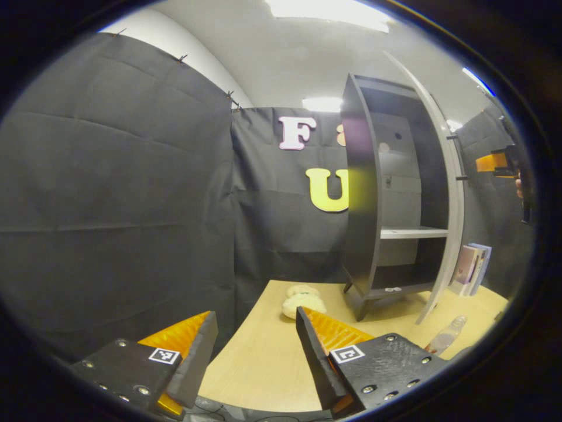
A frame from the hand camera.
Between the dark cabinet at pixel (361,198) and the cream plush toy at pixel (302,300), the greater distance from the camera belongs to the dark cabinet.
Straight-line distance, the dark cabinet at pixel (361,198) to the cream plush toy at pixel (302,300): 0.46 m.
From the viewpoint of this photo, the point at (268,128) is 1.34 m away.
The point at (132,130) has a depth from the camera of 0.48 m.
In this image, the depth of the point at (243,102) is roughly 2.53 m.
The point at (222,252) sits 1.03 m from the camera.
